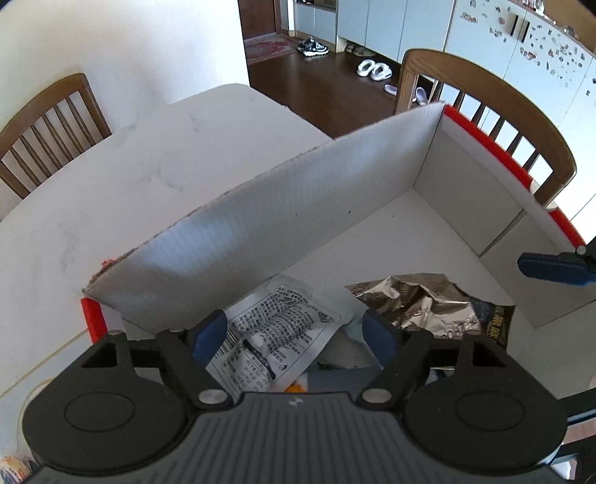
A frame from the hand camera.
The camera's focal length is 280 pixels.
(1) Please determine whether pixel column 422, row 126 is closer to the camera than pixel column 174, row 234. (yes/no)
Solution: no
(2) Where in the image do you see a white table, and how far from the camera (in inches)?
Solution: column 111, row 178, 11.7 inches
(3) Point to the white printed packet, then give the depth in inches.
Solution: column 275, row 335, 6.7 inches
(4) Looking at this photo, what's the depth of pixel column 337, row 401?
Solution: 2.2 inches
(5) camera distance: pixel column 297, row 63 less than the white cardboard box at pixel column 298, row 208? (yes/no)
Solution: no
